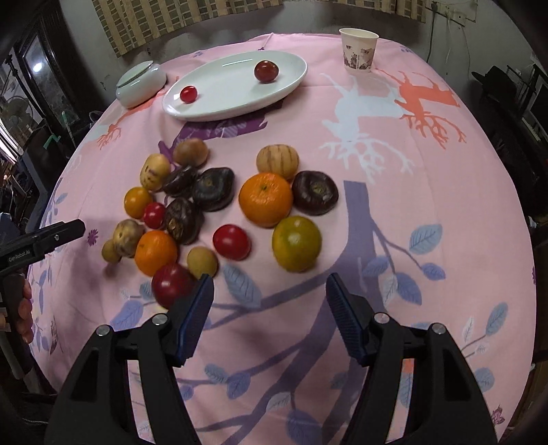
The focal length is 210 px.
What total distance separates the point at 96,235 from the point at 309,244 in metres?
0.288

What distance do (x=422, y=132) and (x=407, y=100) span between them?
0.078 metres

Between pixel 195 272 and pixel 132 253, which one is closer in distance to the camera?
pixel 195 272

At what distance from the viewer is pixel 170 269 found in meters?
0.155

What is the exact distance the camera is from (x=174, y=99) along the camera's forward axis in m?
0.309

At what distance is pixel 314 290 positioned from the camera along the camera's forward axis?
0.535 ft

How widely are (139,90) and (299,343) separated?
22.05 inches

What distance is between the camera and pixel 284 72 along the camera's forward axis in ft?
1.017

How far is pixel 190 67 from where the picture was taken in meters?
0.403

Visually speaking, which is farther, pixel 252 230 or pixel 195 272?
pixel 252 230

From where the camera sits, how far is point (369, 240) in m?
0.172

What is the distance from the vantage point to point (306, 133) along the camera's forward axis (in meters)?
0.238

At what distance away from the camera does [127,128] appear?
1.089 ft

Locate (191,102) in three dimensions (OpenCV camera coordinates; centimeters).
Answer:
(-14.2, -21.6, 31.2)

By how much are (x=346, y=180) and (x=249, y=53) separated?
371mm

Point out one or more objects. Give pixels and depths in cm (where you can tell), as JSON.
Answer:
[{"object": "small bright red tomato", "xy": [188, 94], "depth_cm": 29.5}, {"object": "lidded pale green jar", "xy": [140, 84], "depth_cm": 33.8}, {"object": "patterned paper cup", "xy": [358, 50]}, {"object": "white plate", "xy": [226, 89], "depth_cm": 31.4}]

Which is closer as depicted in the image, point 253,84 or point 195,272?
point 195,272

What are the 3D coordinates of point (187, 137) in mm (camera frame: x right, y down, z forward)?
(-121, -126, 270)
